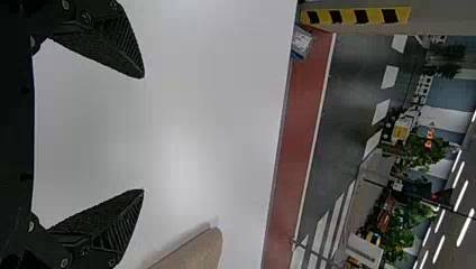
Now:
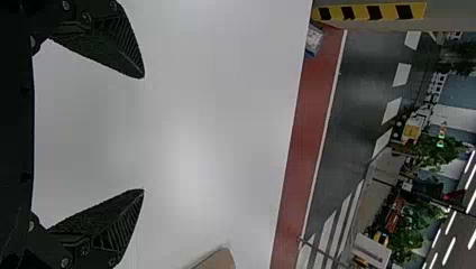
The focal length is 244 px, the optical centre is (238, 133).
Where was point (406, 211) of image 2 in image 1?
[398, 211]
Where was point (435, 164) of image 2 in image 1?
[423, 164]
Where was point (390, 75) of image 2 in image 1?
[378, 77]
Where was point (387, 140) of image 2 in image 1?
[377, 141]
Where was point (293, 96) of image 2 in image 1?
[281, 96]
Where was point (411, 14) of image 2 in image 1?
[396, 18]
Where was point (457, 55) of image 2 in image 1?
[442, 58]
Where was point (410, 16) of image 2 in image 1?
[395, 20]
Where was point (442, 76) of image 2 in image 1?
[429, 79]
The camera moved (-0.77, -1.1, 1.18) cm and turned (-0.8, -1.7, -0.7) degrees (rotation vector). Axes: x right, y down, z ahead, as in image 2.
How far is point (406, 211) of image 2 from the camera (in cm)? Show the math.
In image 1: (398, 211)
Lens distortion: small
With the camera's turn undone = (398, 211) rotated by (0.8, 1.7, 0.7) degrees = (407, 211)
Disparity in x = 407 − 406 = 1 px, too small to triangulate
Estimated depth ≈ 1021.3 cm
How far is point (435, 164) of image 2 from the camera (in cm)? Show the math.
In image 1: (423, 164)
Lens distortion: small
With the camera's turn undone = (423, 164) rotated by (0.8, 1.7, 0.7) degrees = (434, 164)
Disparity in x = 434 − 435 = -1 px, too small to triangulate
Estimated depth ≈ 718.6 cm
